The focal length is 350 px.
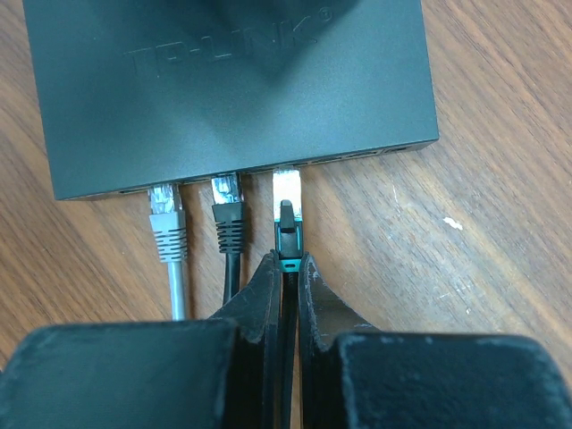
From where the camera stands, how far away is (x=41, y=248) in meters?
0.18

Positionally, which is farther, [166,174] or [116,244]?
[116,244]

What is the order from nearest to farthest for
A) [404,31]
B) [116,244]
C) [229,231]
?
[404,31] < [229,231] < [116,244]

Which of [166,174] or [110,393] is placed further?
[166,174]

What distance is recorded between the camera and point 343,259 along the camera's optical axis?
16.1 centimetres

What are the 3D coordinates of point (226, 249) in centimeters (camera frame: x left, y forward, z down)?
(2.9, 15.2, 1.3)

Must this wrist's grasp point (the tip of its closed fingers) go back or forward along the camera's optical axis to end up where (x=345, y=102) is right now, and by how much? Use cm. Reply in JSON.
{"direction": "back", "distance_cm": 1.9}

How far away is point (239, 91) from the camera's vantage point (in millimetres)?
133

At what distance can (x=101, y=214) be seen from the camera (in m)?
0.17

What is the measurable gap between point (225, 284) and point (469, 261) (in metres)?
0.11

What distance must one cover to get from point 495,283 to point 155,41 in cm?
17.5

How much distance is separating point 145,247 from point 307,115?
0.331ft

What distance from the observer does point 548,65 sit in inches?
5.87

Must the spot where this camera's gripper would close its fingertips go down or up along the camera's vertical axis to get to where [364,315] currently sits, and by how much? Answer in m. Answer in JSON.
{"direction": "down", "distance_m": 0.026}

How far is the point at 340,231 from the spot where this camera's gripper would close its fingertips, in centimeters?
2.8

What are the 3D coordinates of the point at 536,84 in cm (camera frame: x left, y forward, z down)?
(-10.5, 15.0, -5.9)

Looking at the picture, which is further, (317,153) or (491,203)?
(491,203)

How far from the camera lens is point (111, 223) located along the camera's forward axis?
0.562 feet

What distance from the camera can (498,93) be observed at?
15.1 centimetres

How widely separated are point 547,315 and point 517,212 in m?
0.05

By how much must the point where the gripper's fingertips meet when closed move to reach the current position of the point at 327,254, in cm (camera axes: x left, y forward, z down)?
(-1.7, 1.3, -0.2)

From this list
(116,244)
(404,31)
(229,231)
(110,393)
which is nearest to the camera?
(110,393)

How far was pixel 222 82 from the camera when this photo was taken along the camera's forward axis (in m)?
0.13

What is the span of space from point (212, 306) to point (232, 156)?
0.07m

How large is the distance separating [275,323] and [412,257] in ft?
0.32

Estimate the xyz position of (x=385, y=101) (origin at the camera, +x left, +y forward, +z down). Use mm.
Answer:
(-34, 129, -44)

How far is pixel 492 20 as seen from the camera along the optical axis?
0.15 meters
